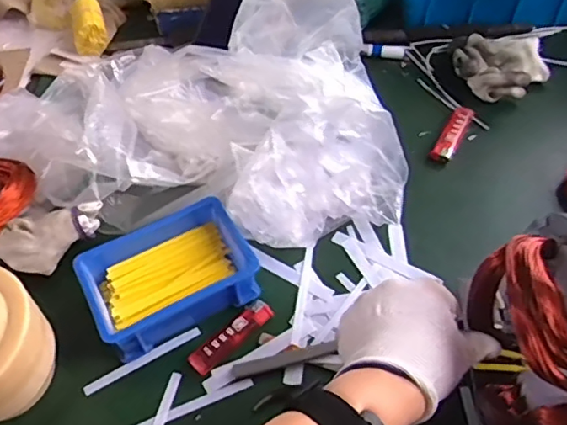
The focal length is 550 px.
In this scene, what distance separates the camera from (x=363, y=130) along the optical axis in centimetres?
51.8

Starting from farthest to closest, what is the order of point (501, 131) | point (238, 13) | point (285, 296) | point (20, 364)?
point (501, 131), point (238, 13), point (285, 296), point (20, 364)

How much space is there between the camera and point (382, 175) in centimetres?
56.7

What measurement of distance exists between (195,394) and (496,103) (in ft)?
1.60

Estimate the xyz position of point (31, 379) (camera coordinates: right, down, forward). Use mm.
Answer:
(-196, 131, 419)

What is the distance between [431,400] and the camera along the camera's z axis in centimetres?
31.9

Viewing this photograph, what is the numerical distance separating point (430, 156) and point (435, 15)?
0.24 metres

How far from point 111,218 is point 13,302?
0.17 metres

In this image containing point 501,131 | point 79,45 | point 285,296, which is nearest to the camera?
point 285,296

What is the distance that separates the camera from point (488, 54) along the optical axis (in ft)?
2.31

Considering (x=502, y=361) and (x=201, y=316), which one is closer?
(x=502, y=361)

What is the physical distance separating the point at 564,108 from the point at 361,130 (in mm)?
322

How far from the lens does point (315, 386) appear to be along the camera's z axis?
1.027ft

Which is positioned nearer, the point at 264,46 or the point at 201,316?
the point at 201,316

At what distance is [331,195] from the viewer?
0.54 m

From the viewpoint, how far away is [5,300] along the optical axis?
1.328 ft

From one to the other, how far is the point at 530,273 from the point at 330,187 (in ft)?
0.75

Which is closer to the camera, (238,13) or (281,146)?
(281,146)

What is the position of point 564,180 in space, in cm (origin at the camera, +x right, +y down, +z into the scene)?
(28.9, -3.3, 59.2)

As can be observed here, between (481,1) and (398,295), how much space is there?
519mm

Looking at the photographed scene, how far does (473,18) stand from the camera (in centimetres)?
75.2

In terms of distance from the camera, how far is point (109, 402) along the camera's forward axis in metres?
0.47

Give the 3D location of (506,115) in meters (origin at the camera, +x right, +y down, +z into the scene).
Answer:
(0.266, -0.116, 0.683)
